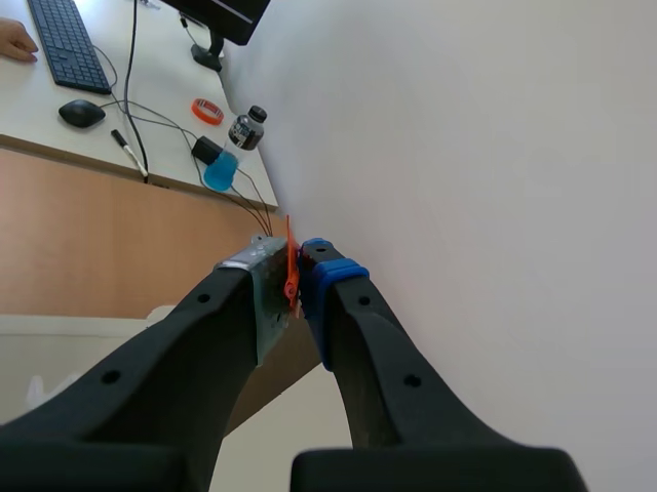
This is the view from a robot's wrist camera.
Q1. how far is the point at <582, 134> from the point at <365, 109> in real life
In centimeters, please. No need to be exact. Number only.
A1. 46

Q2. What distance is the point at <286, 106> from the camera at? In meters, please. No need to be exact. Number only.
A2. 1.14

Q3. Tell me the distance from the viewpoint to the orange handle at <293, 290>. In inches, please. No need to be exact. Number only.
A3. 5

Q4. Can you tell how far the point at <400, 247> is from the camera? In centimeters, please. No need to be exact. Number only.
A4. 78

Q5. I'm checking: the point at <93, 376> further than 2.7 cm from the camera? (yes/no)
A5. Yes

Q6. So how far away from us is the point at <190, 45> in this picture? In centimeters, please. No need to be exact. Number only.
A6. 139

